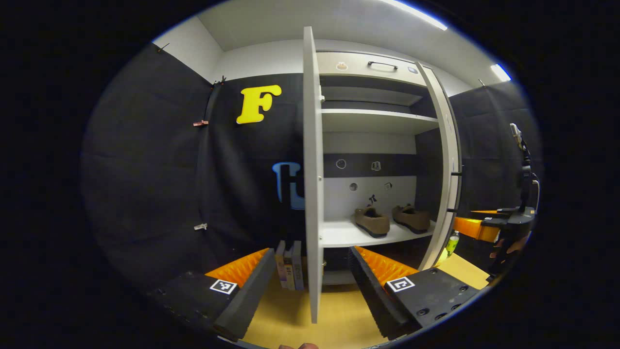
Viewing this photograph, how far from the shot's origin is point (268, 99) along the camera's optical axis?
967 millimetres

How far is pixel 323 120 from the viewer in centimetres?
56.0

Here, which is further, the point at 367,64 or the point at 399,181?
the point at 399,181

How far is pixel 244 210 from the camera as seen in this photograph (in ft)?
3.075

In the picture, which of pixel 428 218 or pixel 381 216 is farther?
pixel 381 216

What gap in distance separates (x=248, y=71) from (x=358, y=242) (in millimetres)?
1521

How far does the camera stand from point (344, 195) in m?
0.719

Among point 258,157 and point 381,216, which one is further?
point 258,157

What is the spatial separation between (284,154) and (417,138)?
0.790m

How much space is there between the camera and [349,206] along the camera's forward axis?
719 millimetres

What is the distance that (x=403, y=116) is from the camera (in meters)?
0.447

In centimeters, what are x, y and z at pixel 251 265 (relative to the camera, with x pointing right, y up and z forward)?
(-5.0, -8.8, 10.4)

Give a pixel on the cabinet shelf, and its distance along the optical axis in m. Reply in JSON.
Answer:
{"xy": [339, 235], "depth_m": 0.498}

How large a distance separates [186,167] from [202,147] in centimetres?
20.9

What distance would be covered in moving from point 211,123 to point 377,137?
1073 millimetres

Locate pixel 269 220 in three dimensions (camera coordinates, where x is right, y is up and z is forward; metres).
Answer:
(-0.265, -0.345, 0.963)

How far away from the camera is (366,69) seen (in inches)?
16.18

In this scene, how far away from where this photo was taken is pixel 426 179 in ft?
1.894
